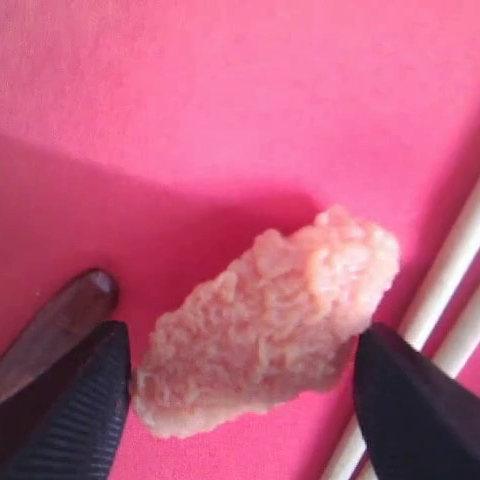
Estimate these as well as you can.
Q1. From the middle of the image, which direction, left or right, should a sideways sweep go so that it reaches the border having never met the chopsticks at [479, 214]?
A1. left

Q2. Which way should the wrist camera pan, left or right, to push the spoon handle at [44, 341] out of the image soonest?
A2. right

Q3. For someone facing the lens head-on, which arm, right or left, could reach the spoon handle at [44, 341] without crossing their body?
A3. right

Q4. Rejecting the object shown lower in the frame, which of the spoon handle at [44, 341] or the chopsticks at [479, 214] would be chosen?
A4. the chopsticks

